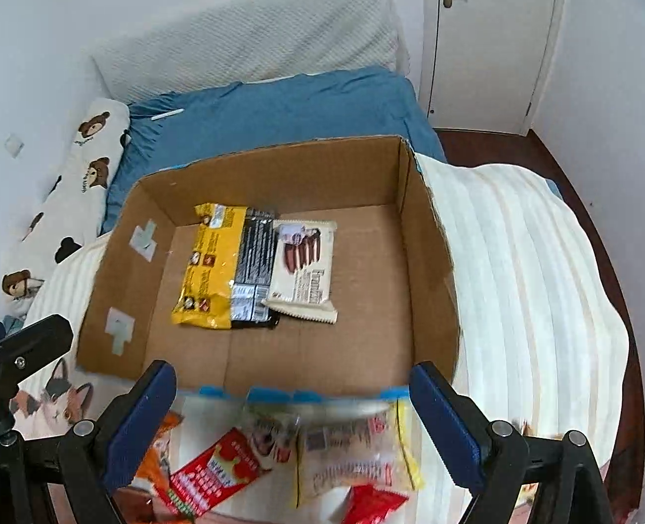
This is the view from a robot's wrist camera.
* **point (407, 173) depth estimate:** 0.304 m.
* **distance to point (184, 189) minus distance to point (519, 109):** -1.030 m.
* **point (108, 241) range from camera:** 0.280 m.
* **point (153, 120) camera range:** 1.139 m.
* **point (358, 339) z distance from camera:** 0.299 m.
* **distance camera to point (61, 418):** 0.249 m.
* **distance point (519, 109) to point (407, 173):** 1.768 m.
